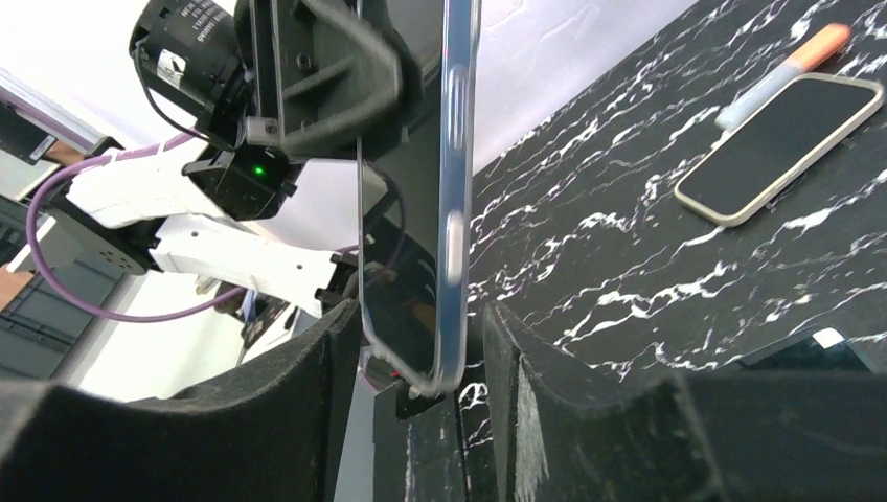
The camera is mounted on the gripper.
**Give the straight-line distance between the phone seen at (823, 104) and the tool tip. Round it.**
approx. 41 cm

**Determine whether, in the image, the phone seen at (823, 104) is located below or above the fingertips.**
above

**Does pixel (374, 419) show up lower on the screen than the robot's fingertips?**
yes

